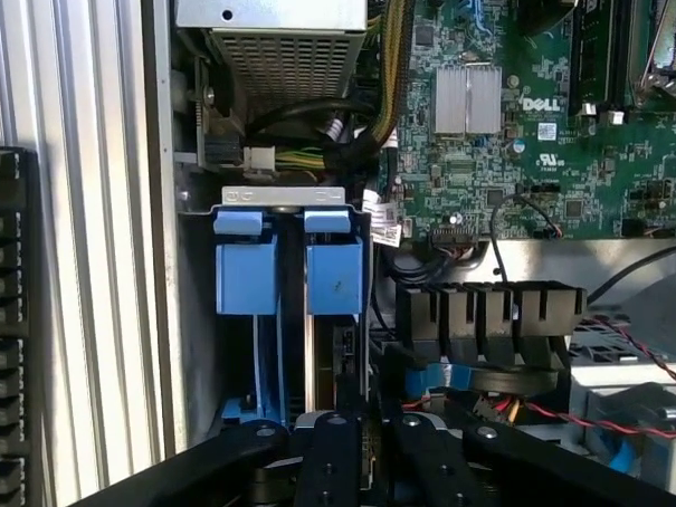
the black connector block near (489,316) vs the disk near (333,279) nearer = the disk
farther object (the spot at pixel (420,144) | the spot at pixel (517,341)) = the spot at pixel (420,144)
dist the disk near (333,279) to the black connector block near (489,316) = 11.4 cm
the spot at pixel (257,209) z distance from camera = 16.2 cm
